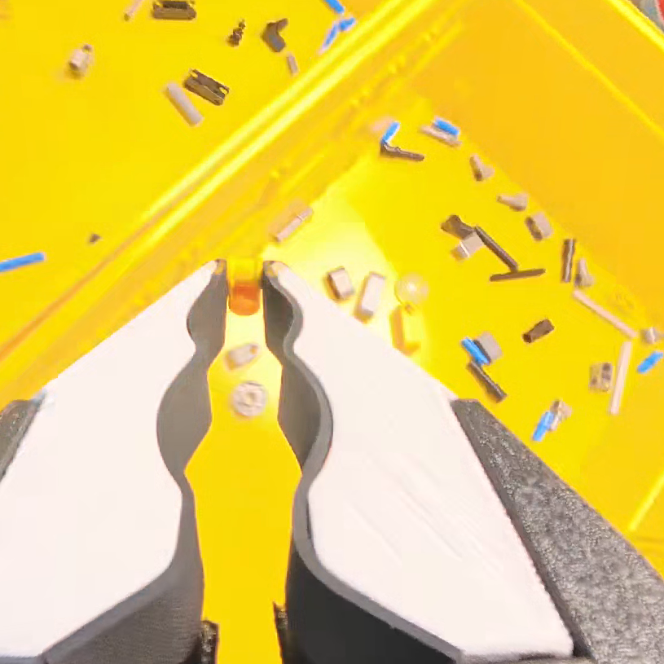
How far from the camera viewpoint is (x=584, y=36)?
0.943 feet

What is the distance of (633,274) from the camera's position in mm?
357

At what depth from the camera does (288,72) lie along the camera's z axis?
13.27 inches

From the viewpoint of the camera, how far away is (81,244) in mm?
284

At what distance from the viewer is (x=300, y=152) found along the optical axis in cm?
25.0

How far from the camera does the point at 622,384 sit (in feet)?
1.13

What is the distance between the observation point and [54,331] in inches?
7.10

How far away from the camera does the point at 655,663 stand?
0.219 ft
